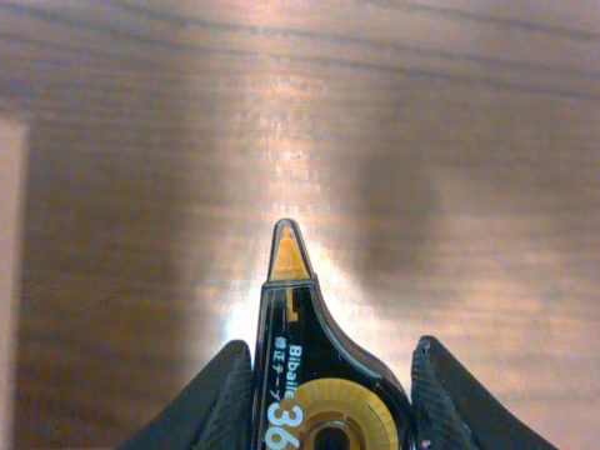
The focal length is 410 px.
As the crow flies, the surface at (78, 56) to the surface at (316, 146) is 120 millimetres.
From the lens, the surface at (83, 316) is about 197 millimetres away.
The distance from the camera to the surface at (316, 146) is 186 millimetres.
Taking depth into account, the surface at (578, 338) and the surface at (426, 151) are 111 millimetres apart.
